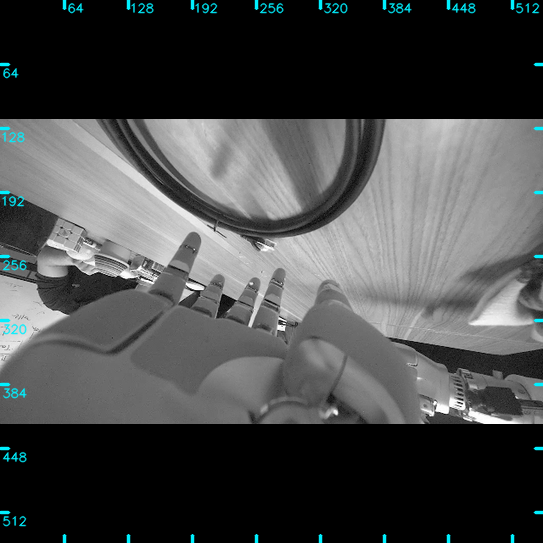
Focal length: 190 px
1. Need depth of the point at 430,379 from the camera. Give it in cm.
Approx. 29.0 cm
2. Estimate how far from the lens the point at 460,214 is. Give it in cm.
Approx. 13.3 cm
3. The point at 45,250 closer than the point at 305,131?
No
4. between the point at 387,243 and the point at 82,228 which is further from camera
The point at 82,228
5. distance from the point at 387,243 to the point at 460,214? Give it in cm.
Approx. 5.4 cm
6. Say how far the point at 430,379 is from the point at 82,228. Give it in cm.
Approx. 79.4 cm
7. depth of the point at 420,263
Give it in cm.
Approx. 20.2 cm
